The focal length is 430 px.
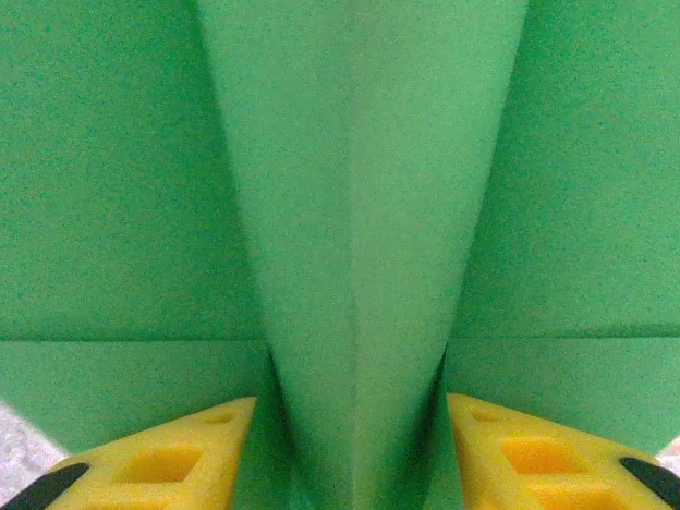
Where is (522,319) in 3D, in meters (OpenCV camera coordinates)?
(0.034, 0.012, 0.080)

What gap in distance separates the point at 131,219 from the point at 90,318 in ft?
0.07

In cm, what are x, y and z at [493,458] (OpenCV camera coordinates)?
(2.3, 3.1, 6.3)

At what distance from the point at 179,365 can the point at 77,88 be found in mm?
51

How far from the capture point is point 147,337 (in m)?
0.08

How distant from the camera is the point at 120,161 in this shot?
6.7 cm

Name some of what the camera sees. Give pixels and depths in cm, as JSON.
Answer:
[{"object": "paper plane", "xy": [360, 214], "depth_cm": 5.6}]

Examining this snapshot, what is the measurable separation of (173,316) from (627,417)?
0.09 metres

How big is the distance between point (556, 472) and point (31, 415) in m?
0.10

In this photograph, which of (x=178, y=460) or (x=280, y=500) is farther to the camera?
(x=280, y=500)

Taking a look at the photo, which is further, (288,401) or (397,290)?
(288,401)

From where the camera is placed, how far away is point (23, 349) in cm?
7.8

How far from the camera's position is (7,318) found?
75 millimetres

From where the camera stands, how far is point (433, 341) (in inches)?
2.99

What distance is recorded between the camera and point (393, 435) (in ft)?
0.26

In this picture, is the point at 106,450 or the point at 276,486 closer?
the point at 106,450

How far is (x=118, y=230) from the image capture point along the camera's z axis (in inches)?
2.80

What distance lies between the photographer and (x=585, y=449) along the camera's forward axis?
0.07 meters
